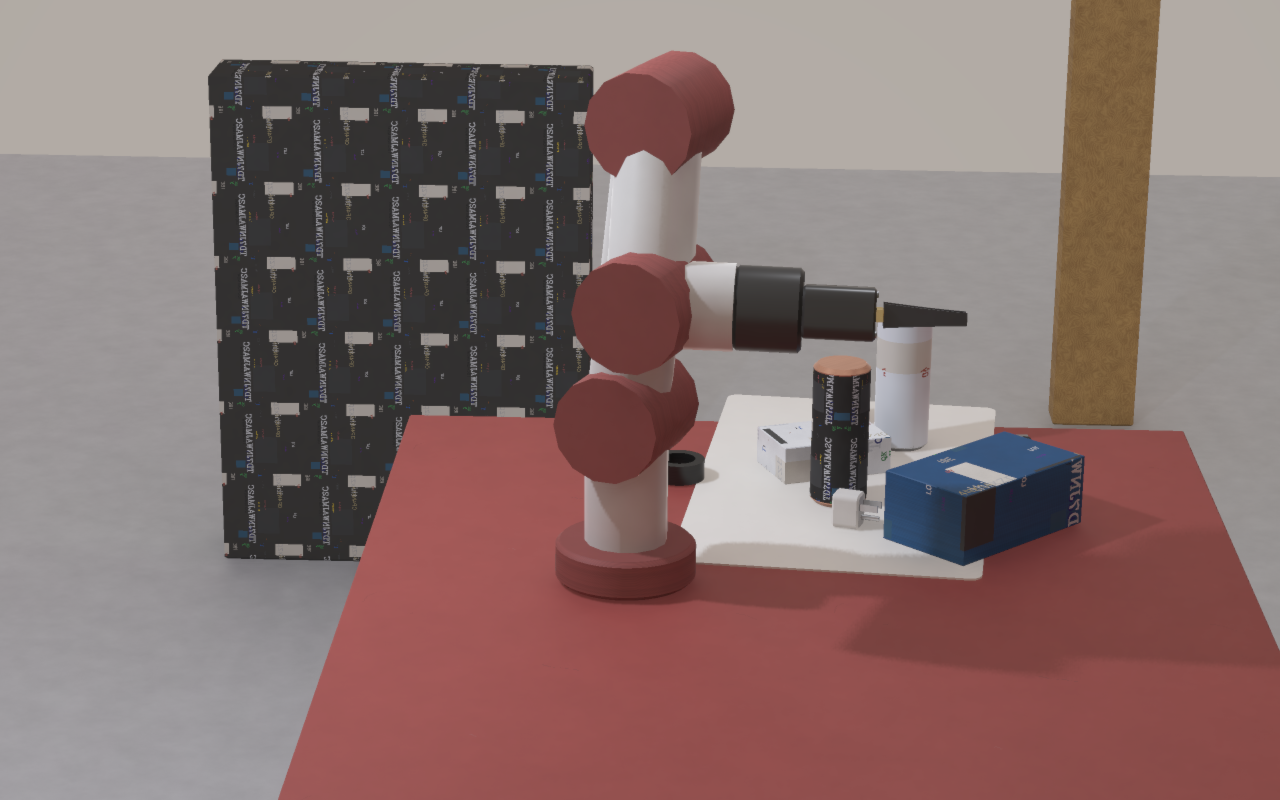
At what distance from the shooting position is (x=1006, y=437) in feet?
9.01

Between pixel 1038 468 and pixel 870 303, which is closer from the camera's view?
pixel 870 303

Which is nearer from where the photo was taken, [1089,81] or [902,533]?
[902,533]

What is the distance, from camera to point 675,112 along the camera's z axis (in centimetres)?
238.5

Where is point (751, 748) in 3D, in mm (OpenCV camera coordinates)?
(84, 264, 2250)

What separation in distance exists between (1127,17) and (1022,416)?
766 mm

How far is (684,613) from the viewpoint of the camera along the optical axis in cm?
250.6

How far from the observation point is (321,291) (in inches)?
180.60

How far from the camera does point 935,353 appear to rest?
5.83 metres

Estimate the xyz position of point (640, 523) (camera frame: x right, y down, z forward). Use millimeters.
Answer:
(0, 105, 2531)

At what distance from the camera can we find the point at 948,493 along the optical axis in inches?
102.62

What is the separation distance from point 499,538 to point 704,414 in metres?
2.80

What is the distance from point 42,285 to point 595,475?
3.93 meters

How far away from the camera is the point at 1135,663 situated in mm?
2414

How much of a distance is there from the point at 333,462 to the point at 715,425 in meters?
1.78

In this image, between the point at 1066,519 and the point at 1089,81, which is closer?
the point at 1066,519

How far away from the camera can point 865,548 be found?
265.2 cm
